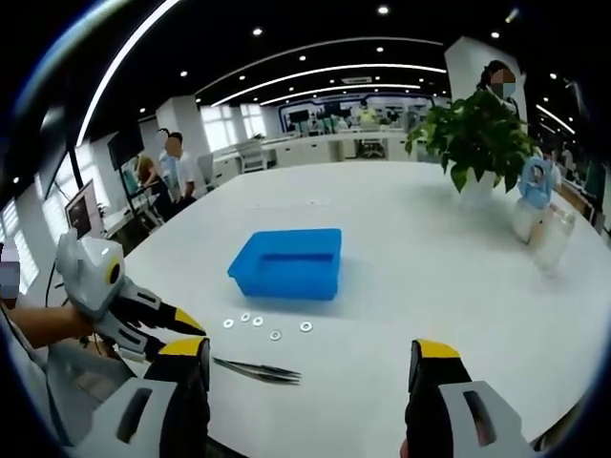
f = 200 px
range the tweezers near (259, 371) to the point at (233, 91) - 5.3 m
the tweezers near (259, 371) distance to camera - 0.2 m
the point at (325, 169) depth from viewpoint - 0.9 m
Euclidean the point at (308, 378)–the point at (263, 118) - 6.2 m
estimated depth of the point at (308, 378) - 0.2 m
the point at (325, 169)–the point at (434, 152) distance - 0.6 m
